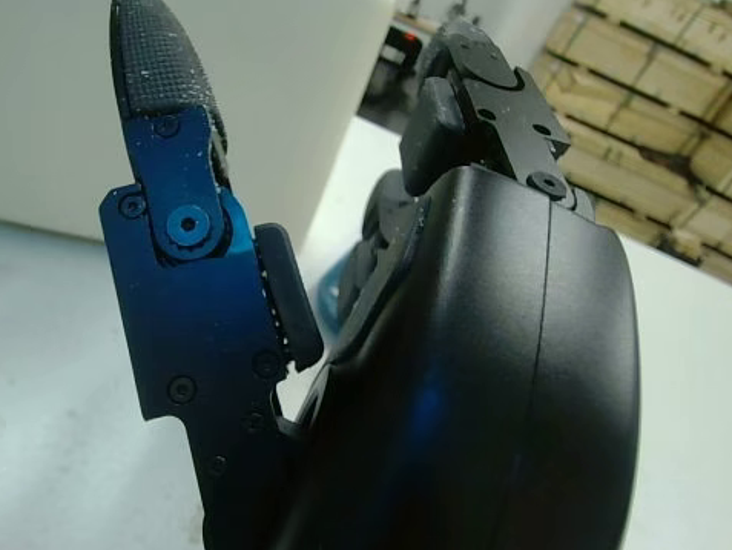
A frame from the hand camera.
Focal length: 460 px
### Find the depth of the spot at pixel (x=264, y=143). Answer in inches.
Looks like 8.4 in.

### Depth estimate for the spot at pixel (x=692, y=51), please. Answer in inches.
I'd estimate 133.8 in.

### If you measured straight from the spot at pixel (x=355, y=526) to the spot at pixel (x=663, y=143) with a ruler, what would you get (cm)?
Roughly 430.1 cm.

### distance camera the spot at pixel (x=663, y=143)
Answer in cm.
It's roughly 363.9 cm from the lens.

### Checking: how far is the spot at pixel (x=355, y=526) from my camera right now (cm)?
Depth: 5.4 cm.

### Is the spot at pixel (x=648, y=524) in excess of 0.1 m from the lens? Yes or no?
yes

